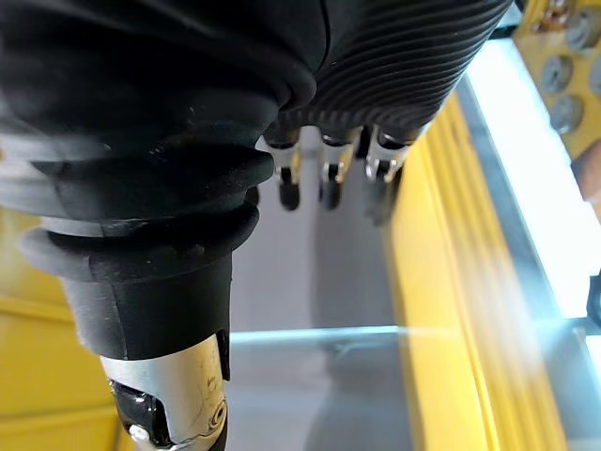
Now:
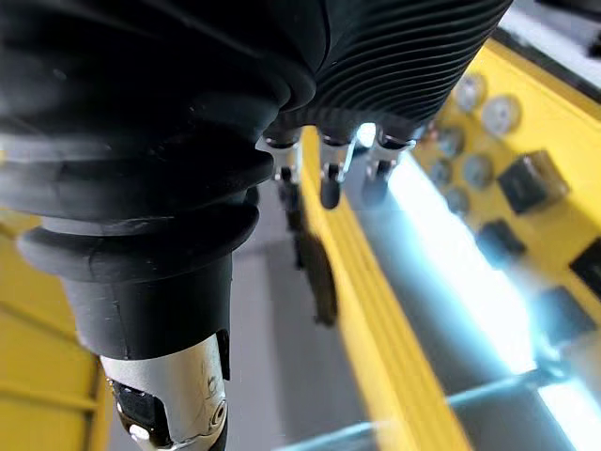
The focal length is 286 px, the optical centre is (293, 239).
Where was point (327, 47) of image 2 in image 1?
on the gripper
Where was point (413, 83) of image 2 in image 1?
on the gripper
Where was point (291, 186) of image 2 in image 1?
on the gripper
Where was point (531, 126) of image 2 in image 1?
out of view
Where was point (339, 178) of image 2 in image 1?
on the gripper
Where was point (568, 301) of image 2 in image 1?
out of view
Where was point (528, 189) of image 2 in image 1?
out of view
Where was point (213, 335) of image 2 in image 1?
on the gripper
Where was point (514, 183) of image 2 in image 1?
out of view
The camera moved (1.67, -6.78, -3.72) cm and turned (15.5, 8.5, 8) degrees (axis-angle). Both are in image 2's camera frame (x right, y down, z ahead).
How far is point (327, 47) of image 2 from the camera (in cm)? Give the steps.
Match in image 1: it moves with the camera, so can't triangulate
Depth by eye ≈ 6.6 cm
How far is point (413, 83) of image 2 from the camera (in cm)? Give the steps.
Match in image 1: it moves with the camera, so can't triangulate
Depth by eye ≈ 8.9 cm
